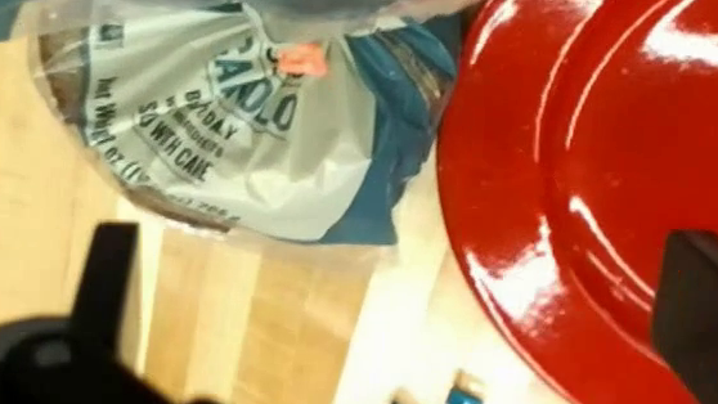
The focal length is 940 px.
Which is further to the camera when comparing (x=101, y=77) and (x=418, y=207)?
(x=418, y=207)

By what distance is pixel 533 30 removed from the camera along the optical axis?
1.144 feet

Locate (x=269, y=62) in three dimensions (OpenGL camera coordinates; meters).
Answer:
(-0.030, 0.047, -0.316)

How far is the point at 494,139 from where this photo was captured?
37.5 cm

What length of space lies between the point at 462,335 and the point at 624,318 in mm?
75

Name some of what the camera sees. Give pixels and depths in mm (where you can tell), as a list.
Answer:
- table [264, 324]: 483 mm
- orange tie [303, 61]

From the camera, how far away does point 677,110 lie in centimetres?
35.7

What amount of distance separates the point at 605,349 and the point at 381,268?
10.0 centimetres

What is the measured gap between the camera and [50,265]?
519mm

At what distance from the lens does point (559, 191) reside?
15.18 inches

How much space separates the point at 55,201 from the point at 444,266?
21.2 cm

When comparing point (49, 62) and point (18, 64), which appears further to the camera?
point (18, 64)

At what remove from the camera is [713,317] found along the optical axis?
0.500 ft

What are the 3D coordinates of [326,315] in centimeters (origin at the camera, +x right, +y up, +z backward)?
(-1.7, -5.5, -46.5)

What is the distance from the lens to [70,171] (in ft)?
1.57

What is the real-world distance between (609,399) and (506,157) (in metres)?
0.11

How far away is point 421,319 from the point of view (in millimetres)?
446

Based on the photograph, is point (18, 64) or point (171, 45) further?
point (18, 64)
